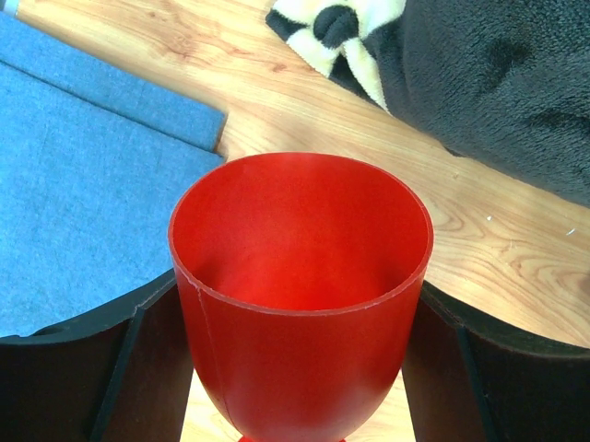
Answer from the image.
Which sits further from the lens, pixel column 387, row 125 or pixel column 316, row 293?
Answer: Farther: pixel column 387, row 125
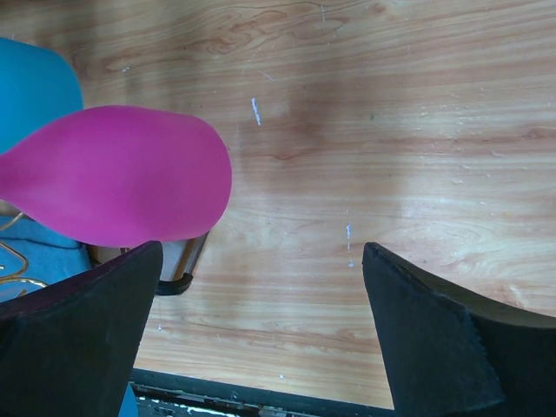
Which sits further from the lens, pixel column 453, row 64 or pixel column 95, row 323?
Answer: Farther: pixel column 453, row 64
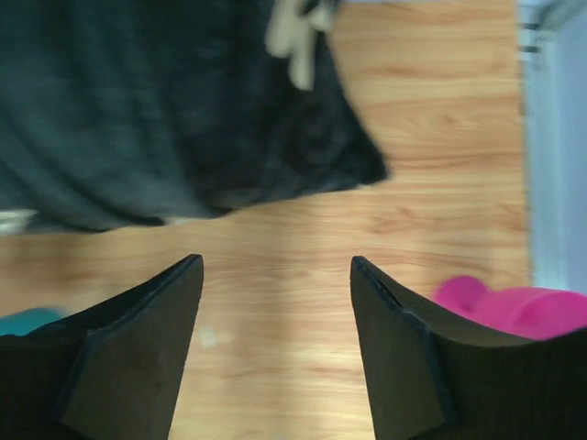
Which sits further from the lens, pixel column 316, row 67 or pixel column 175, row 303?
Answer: Farther: pixel column 316, row 67
